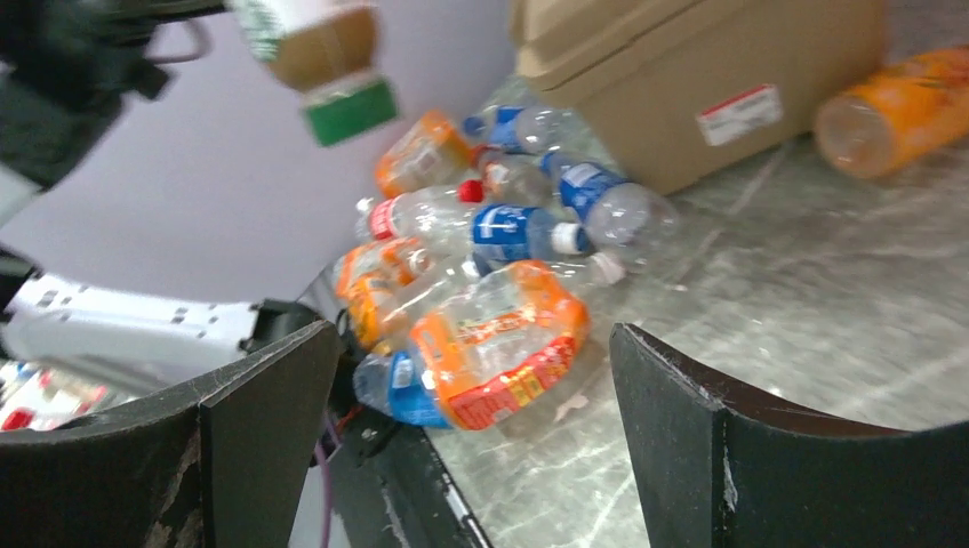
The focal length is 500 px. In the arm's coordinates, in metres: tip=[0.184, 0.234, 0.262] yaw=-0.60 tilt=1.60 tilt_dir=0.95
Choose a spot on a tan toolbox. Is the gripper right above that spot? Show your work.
Tan toolbox: at (697, 79)
Spot straight below the gripper: (727, 527)
Offset right in the picture: about 0.095 m, ignoring height (the point only appears left of the landing spot because of the viewpoint)
Offset up in the picture: about 0.261 m
Picture right, in the arm's axes = (cos(yaw), sin(yaw)) = (cos(-0.60), sin(-0.60)) = (0.825, -0.565)
Picture up, in the arm's axes = (-sin(yaw), cos(yaw)) = (0.565, 0.825)
Move = offset right * picture right + offset up * picture up = 0.095 * (0.825, -0.565) + 0.261 * (0.565, 0.825) = (0.226, 0.162) m
Goal = tip + move = (0.184, 0.234) + (0.226, 0.162) = (0.410, 0.396) m
Length of the move = sqrt(0.226^2 + 0.162^2) = 0.278 m
Lined up (within 0.02 m)? 0.278 >= 0.02, so no
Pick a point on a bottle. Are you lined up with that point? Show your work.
Bottle: at (896, 117)
Spot straight below the gripper: (727, 527)
Offset right in the picture: about 0.185 m
Offset up in the picture: about 0.192 m
Picture right, in the arm's axes = (cos(yaw), sin(yaw)) = (cos(-0.60), sin(-0.60)) = (0.825, -0.565)
Picture up, in the arm's axes = (-sin(yaw), cos(yaw)) = (0.565, 0.825)
Move = offset right * picture right + offset up * picture up = 0.185 * (0.825, -0.565) + 0.192 * (0.565, 0.825) = (0.261, 0.054) m
Goal = tip + move = (0.184, 0.234) + (0.261, 0.054) = (0.445, 0.288) m
Length of the move = sqrt(0.261^2 + 0.054^2) = 0.267 m
Lined up (within 0.02 m)? 0.267 >= 0.02, so no
